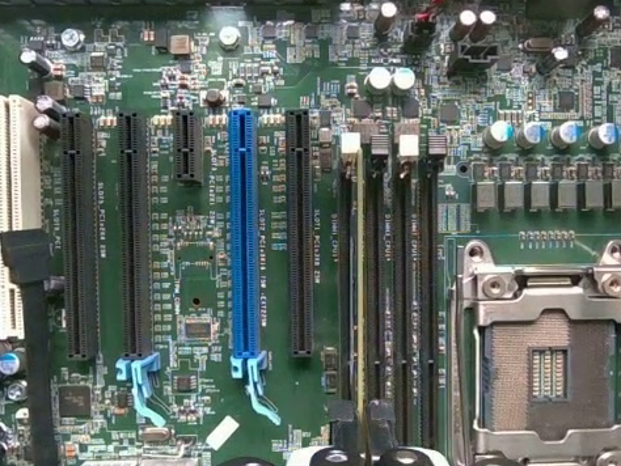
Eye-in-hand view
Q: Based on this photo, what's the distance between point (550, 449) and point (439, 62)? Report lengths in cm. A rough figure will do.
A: 16
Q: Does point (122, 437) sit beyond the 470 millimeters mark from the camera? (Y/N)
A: N
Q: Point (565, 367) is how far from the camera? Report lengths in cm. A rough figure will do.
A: 19
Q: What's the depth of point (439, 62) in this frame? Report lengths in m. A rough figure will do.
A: 0.20
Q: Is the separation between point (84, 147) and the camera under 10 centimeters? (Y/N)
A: N
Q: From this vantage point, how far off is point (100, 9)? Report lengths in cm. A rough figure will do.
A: 20
